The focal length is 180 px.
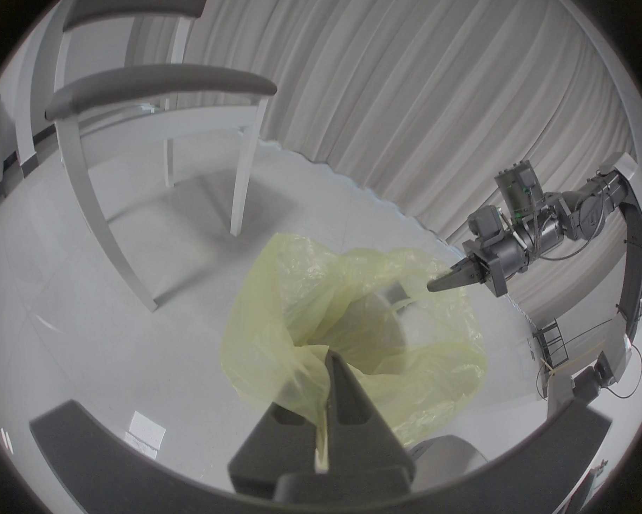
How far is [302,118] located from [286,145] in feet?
0.73

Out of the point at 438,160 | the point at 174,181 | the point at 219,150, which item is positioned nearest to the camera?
the point at 174,181

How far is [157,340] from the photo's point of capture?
0.29m

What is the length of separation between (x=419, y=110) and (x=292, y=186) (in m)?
0.92

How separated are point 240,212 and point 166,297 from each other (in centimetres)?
31.1

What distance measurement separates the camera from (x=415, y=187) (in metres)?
1.19

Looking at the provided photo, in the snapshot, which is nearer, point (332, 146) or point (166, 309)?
point (166, 309)

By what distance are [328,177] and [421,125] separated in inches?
27.58

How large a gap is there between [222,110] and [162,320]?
0.45 meters

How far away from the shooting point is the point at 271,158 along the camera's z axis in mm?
1029

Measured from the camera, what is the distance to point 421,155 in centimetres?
101.9

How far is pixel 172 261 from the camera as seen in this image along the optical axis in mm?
416

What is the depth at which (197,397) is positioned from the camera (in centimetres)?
26.7

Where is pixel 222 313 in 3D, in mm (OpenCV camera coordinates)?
(-242, 140, 404)

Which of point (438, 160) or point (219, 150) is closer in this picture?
point (219, 150)

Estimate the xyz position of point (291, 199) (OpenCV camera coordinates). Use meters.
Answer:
(-0.136, -0.270, 0.827)

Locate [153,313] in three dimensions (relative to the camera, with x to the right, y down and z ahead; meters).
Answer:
(-0.395, 0.132, 0.320)

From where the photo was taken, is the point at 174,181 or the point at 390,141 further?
the point at 390,141

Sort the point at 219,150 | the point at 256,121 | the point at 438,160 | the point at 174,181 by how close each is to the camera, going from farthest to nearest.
the point at 438,160, the point at 219,150, the point at 174,181, the point at 256,121

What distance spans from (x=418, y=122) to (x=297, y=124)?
78.7cm

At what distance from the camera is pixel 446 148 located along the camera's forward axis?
94.4cm

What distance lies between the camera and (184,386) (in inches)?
10.51

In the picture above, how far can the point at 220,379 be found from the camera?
0.31m
